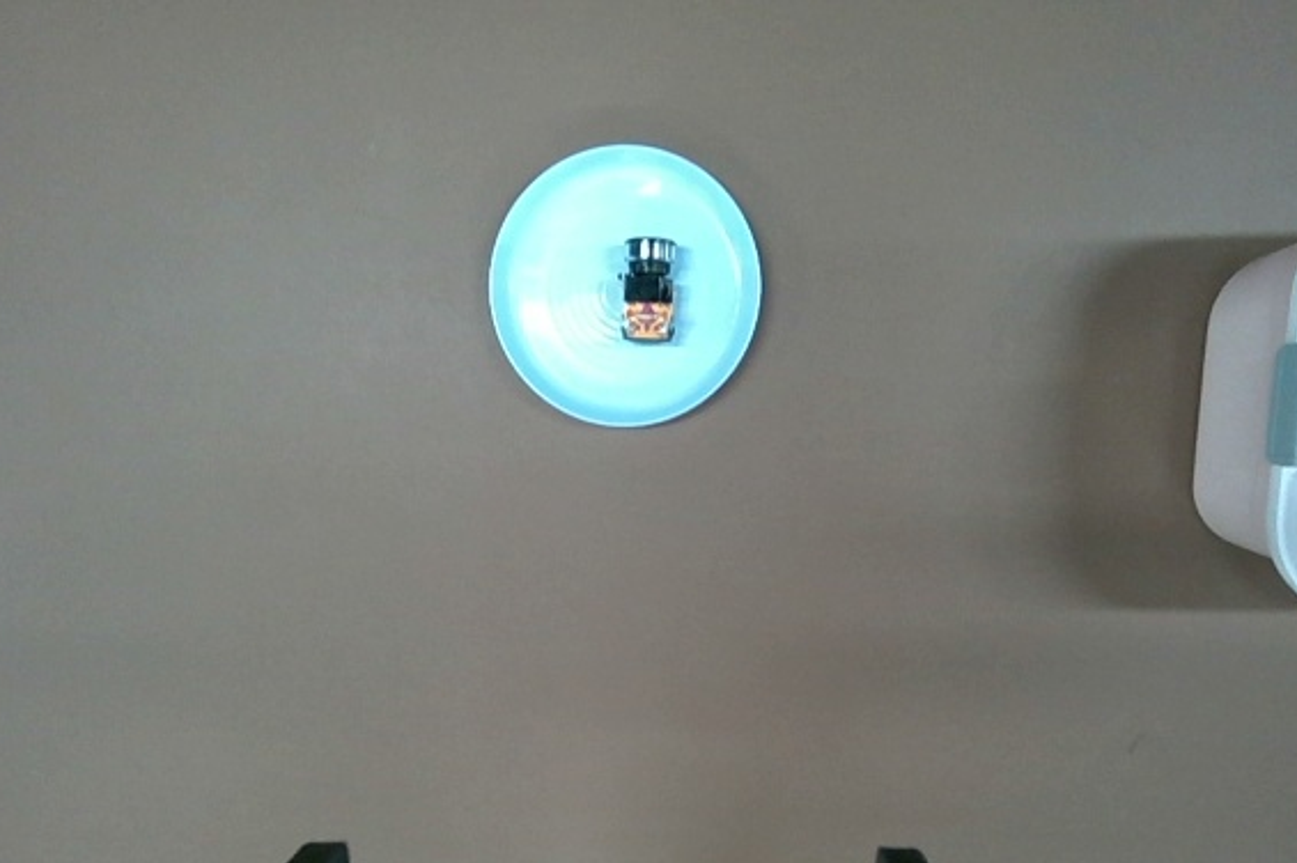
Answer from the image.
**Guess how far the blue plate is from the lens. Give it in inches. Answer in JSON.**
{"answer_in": 24.0}

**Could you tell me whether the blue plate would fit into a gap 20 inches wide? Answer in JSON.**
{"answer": true}

